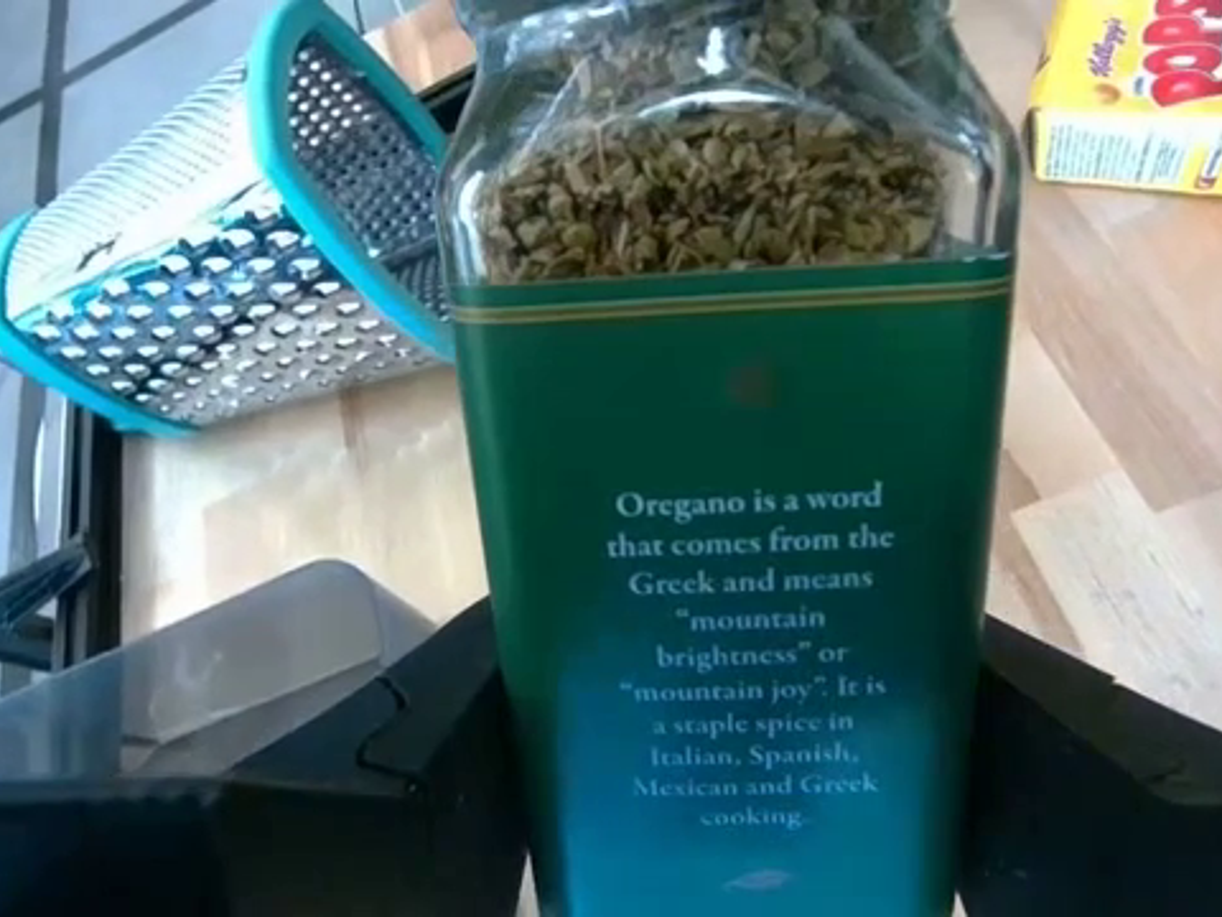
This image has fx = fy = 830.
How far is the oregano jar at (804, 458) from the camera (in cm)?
6.7
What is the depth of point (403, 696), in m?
0.07
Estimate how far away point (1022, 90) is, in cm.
37.2
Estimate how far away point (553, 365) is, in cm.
6.3
